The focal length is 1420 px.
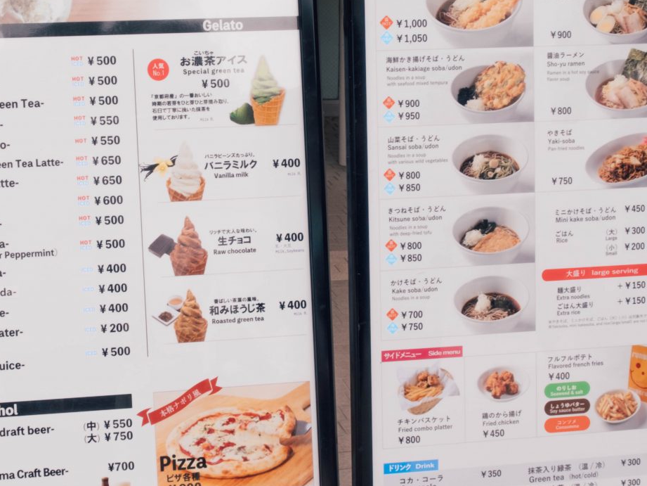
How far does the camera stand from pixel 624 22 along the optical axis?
2.62 metres

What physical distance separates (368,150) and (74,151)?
519 millimetres

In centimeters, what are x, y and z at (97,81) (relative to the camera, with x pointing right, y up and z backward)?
(-39, 28, -240)

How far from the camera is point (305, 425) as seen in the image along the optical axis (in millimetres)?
2547

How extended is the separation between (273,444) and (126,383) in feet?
0.95

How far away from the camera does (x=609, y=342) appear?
269cm

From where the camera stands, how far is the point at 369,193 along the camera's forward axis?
8.28 ft

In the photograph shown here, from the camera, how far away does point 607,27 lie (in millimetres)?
2613

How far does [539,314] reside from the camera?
2643mm

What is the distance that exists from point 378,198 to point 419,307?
21 centimetres

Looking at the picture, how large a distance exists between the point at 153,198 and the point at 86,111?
0.19 m

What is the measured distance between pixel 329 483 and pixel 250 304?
36 centimetres

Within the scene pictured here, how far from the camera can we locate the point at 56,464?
2431mm

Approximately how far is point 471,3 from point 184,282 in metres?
0.71

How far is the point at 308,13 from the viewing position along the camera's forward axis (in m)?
2.50

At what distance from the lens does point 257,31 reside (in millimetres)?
2472

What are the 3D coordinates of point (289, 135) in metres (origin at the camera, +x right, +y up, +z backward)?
(-0.06, 0.19, -2.49)

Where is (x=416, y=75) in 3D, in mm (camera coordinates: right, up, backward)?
(161, 295, -2520)
